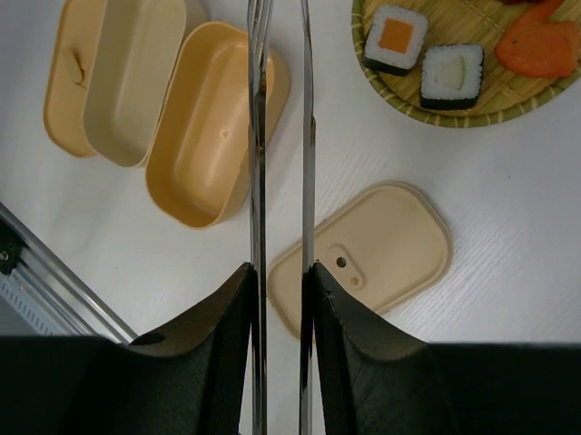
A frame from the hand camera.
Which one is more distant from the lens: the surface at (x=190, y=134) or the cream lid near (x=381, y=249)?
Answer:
The surface at (x=190, y=134)
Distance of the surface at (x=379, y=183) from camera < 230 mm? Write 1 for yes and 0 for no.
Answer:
0
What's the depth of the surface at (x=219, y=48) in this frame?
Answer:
344 mm
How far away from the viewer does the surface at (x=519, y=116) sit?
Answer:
271 mm
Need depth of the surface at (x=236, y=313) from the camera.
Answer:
96 mm
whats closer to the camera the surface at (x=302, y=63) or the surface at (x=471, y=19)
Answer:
The surface at (x=471, y=19)
